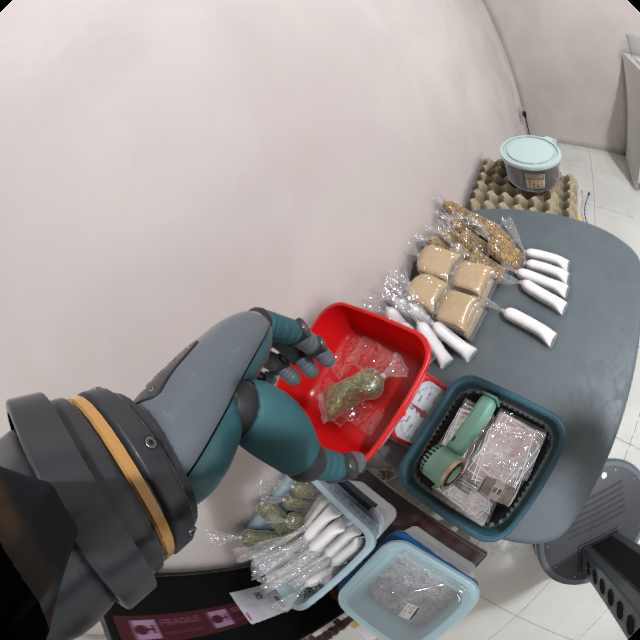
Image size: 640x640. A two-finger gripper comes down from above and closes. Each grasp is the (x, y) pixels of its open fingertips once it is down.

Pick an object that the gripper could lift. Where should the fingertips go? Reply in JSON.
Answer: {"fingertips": [[519, 333], [528, 313]]}

